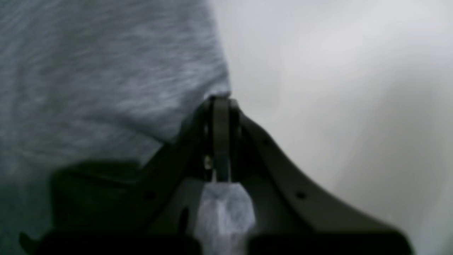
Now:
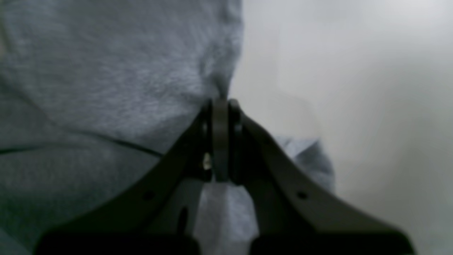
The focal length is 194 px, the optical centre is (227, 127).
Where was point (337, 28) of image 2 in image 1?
[307, 59]
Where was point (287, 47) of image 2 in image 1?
[251, 70]
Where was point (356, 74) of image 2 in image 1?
[317, 111]
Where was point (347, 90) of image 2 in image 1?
[306, 126]
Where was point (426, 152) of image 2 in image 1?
[363, 191]
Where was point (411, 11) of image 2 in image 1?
[376, 56]
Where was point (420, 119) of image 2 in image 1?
[364, 161]
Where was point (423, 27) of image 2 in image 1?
[384, 74]
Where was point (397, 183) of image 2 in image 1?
hidden
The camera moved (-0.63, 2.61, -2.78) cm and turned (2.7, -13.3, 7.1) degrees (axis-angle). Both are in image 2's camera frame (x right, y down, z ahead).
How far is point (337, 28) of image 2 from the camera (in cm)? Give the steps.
Match in image 1: (307, 59)
Lens distortion: small
Corrected for the turn = (307, 59) rotated by (-2.7, 13.3, -7.1) degrees = (354, 48)
Parallax in y = 48 - 28 = 20 px
Pixels from centre = 48 - 127 = -79 px
Depth = (focal length * move down - pixels from centre * move ahead) / parallax = (194 * 2.61 - (-79) * (-2.78)) / 20 = (506.34 - 219.62) / 20 = 286.72 / 20 = 14.3 cm
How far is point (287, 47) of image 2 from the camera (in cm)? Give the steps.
Match in image 1: (251, 70)
Lens distortion: small
Corrected for the turn = (251, 70) rotated by (-2.7, 13.3, -7.1) degrees = (291, 72)
Parallax in y = 72 - 47 = 25 px
Pixels from centre = 72 - 127 = -55 px
Depth = (focal length * move down - pixels from centre * move ahead) / parallax = (194 * 2.61 - (-55) * (-2.78)) / 25 = (506.34 - 152.9) / 25 = 353.44 / 25 = 14.1 cm
